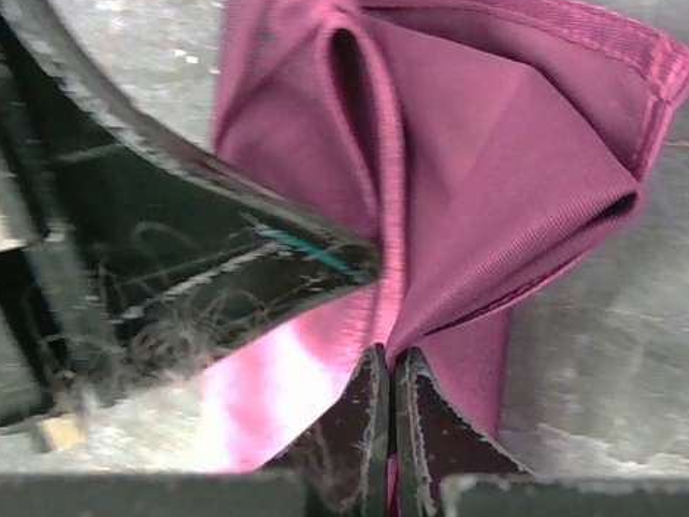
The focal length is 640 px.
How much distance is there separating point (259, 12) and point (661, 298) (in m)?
0.15

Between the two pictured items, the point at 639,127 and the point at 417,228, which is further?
the point at 417,228

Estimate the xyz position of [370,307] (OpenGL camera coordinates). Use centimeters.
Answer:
(0.8, -1.5, -19.2)

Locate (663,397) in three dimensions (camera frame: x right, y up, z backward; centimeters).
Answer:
(8.3, -3.6, -15.6)

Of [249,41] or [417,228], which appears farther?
[249,41]

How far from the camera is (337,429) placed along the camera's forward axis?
9.3cm

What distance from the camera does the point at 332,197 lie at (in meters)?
0.20

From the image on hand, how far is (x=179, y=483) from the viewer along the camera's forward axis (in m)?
0.03

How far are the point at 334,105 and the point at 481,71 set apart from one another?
49 millimetres

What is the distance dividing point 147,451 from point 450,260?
8.59 inches

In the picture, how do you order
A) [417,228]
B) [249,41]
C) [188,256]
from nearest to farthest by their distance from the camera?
[188,256] < [417,228] < [249,41]

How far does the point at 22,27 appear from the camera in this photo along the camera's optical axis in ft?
0.41

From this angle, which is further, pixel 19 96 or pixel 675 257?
pixel 675 257

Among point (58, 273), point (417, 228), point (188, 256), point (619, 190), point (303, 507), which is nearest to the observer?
point (303, 507)

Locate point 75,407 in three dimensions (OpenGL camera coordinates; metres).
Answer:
(-0.060, -0.034, -0.148)

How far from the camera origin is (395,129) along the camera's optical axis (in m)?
0.18

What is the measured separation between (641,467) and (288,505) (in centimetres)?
15.8

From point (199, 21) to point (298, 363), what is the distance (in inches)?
5.29

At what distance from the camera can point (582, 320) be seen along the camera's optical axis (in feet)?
0.55

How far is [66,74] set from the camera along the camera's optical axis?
13.1 centimetres

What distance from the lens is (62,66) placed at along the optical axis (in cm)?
13.0

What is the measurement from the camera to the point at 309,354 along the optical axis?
216 mm

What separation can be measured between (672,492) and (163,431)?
28.4 centimetres
